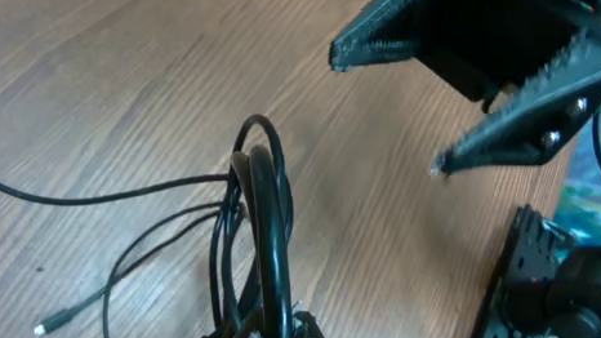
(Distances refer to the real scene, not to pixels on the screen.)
- measured distance the spot at (178, 130) to the spot at (463, 259): 39.2 cm.
- closer to camera (the spot at (583, 275) vs the spot at (463, 259)): The spot at (583, 275).
- the spot at (470, 258) distance from viewpoint: 55.1 cm.
- which farther the spot at (178, 130) vs the spot at (163, 318): The spot at (178, 130).
- depth at the spot at (116, 152): 44.1 cm.
- estimated depth of the spot at (58, 187): 40.9 cm.
